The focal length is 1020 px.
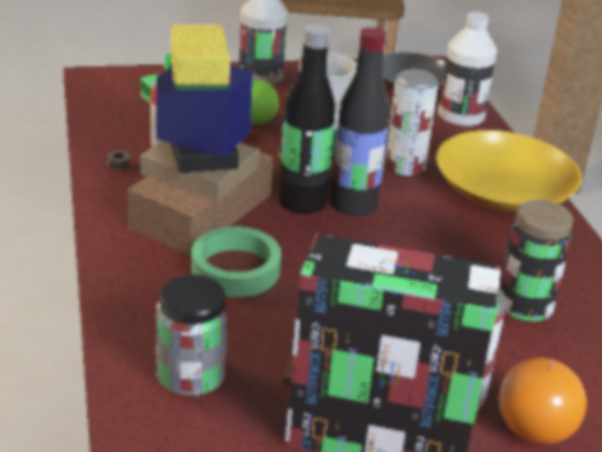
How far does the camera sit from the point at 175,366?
94.7 cm

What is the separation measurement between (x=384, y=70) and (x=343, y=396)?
2.623 ft

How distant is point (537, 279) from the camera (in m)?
1.06

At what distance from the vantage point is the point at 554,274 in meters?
1.06

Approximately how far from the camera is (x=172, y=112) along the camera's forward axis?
113.0 centimetres

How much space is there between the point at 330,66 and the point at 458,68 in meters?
0.18

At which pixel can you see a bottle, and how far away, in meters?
(467, 72), 1.420 meters

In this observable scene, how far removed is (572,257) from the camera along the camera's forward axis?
1204 millimetres

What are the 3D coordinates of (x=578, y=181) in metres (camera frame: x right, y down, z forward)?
(0.351, -0.056, 1.276)

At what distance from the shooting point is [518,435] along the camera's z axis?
0.95 metres

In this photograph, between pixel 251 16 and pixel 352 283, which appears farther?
pixel 251 16

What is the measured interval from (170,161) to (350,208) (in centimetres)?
22.8

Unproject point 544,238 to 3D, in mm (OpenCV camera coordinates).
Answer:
(248, 12, 1033)

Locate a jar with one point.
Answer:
(190, 334)

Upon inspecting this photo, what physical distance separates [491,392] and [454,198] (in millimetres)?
354

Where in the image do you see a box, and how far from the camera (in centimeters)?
(390, 355), 84.3 centimeters

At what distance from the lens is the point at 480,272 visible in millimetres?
838

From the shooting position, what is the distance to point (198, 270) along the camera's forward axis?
1104 mm
